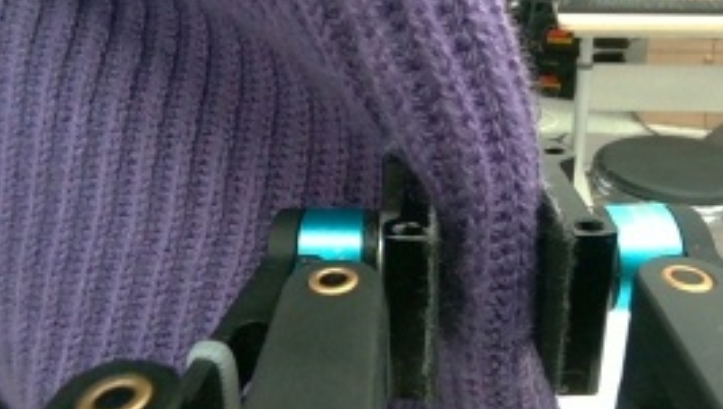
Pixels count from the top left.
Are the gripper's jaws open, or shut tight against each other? Open, with a gap between them
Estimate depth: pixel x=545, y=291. Roughly 8.5 cm.
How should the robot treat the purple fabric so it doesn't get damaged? Grip gently and avoid snagging it
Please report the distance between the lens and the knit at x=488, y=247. Roughly 8.5 cm.
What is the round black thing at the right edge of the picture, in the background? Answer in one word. Stool
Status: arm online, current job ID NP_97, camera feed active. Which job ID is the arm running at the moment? NP_97
